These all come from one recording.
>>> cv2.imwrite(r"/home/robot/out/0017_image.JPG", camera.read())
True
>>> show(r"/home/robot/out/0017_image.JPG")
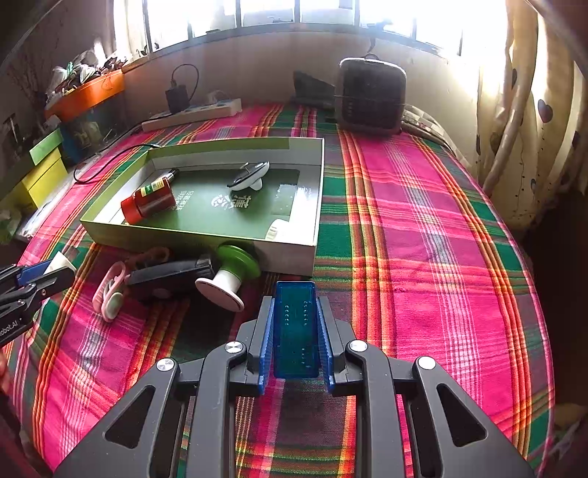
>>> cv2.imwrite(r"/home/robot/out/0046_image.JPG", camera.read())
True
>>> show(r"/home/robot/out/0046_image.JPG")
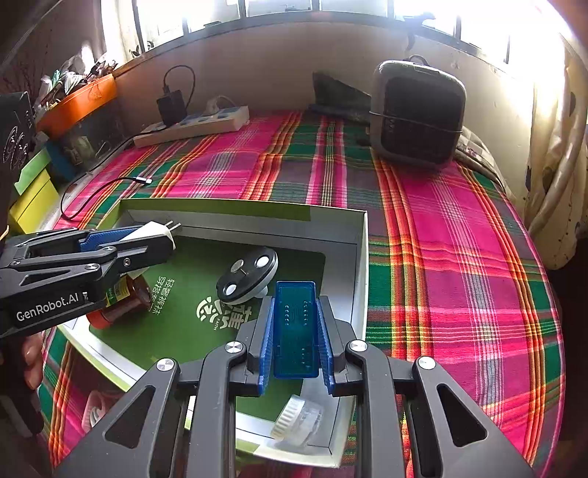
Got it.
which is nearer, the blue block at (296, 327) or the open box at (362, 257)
The blue block
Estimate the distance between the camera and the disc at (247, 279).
13.2 cm
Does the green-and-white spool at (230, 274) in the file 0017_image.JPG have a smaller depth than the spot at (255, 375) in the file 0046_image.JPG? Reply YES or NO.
NO
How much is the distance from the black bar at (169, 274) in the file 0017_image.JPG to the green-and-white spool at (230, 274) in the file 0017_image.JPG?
4.1 cm
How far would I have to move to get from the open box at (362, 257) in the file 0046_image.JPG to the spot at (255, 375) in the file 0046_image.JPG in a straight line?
9.2 cm
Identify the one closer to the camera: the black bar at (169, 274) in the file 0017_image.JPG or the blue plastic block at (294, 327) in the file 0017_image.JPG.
The blue plastic block
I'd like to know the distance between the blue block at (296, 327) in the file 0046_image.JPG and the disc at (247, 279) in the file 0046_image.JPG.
4.3 cm
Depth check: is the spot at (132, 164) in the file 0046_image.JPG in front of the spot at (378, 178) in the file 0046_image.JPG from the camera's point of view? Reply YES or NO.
NO
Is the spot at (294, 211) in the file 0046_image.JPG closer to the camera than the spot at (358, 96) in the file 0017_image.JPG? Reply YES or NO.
YES
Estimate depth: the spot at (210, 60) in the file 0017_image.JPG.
39.5 cm
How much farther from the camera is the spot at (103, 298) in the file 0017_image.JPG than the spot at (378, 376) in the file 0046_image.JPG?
7.0 cm
